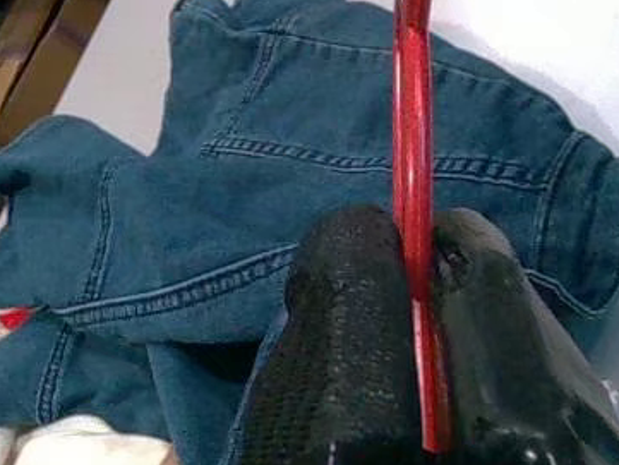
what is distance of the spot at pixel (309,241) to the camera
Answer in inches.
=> Roughly 3.3 in from the viewpoint.
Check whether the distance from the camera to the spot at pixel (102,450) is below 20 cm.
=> No
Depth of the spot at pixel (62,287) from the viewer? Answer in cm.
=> It's 33.4 cm away.
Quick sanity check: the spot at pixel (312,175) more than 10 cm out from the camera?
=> Yes
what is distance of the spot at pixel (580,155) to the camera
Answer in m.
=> Looks like 0.251 m.
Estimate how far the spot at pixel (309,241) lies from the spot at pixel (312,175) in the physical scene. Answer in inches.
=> That's roughly 8.9 in.
